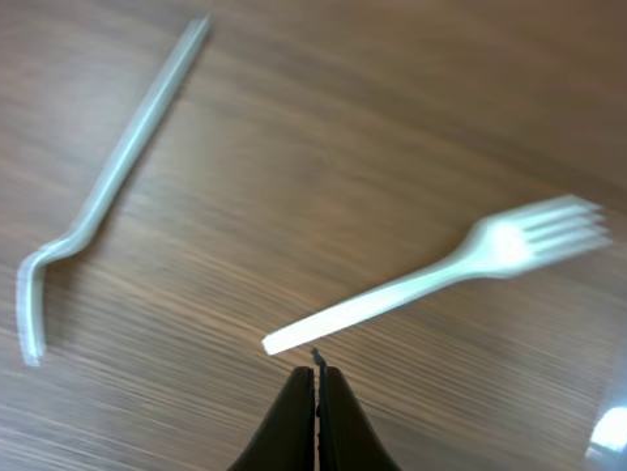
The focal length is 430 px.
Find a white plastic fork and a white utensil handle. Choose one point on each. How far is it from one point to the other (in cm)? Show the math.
White plastic fork: at (527, 237), depth ≈ 22.1 cm
White utensil handle: at (434, 276), depth ≈ 21.5 cm
Difference across the image ≈ 5.4 cm
Depth difference = 22.1 − 21.5 = 0.6 cm
Straight-line distance = √(difference across the image² + depth difference²) = √(5.4² + 0.6²) = 5.4 cm
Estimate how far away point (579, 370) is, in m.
0.225
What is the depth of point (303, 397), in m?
0.077
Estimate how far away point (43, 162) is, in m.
0.192
